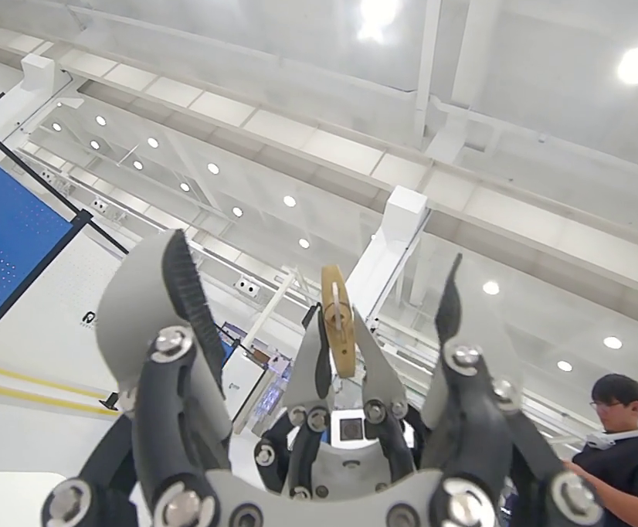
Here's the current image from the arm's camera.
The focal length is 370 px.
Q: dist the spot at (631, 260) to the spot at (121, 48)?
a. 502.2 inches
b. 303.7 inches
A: b.
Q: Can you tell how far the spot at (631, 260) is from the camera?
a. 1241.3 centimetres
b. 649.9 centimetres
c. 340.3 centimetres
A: c.
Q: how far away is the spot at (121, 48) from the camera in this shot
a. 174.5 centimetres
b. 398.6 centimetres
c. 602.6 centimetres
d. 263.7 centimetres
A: c.
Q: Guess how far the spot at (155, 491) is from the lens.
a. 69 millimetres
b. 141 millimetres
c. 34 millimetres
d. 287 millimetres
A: a.
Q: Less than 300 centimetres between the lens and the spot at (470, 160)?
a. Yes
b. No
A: b.
